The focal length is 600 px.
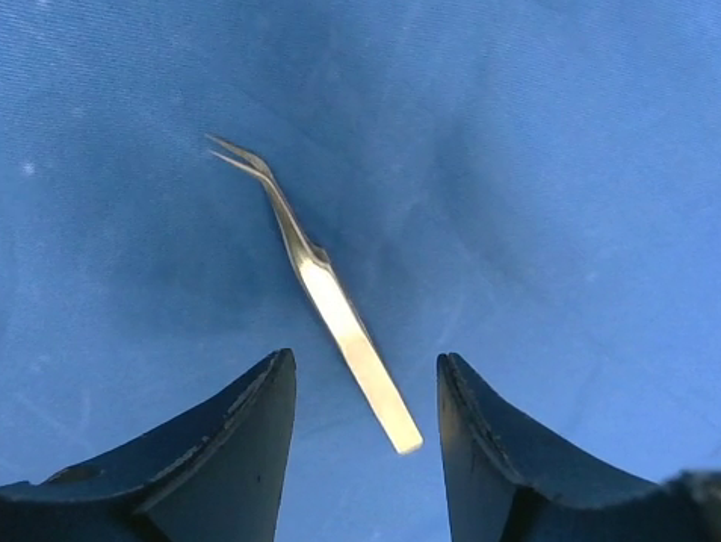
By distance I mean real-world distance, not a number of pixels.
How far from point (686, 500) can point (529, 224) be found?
5.54 inches

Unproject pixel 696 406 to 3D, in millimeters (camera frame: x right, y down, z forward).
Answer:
(129, 52, 219)

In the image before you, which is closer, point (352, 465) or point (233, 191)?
point (233, 191)

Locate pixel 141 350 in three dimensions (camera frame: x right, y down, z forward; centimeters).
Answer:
(-5.7, 2.1, 15.8)

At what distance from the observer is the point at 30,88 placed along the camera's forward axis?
12.6 centimetres

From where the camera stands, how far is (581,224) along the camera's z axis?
0.170m

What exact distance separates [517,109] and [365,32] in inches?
1.71

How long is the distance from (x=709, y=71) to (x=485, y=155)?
6.6 centimetres

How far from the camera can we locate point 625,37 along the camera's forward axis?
0.483 feet

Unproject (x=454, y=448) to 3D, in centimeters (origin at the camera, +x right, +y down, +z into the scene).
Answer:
(1.7, 3.3, 10.8)

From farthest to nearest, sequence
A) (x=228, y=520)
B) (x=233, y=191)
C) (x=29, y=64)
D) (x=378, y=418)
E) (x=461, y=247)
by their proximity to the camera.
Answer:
(x=378, y=418) → (x=461, y=247) → (x=233, y=191) → (x=29, y=64) → (x=228, y=520)

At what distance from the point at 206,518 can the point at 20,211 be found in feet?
0.309

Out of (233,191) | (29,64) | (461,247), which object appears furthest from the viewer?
(461,247)

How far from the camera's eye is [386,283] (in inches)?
6.49

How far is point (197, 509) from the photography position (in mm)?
73

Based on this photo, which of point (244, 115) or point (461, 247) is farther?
point (461, 247)

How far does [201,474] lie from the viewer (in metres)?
0.076

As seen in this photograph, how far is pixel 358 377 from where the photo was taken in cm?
17.7

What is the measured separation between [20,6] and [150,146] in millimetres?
34

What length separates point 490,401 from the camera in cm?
10.5

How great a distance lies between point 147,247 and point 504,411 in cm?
9.4

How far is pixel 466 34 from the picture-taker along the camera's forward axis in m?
0.139

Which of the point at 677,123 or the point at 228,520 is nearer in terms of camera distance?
the point at 228,520
